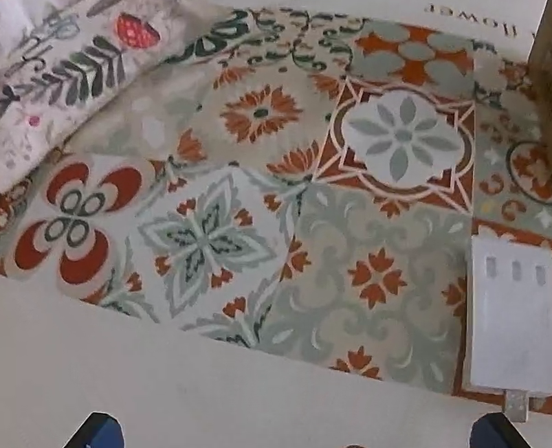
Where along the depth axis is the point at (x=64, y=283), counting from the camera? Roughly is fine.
9 inches.
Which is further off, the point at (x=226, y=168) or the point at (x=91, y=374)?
The point at (x=226, y=168).
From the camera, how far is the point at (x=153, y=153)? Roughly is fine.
11 inches.
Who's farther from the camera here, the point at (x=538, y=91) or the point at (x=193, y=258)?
The point at (x=538, y=91).
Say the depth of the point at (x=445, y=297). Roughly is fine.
8 inches.
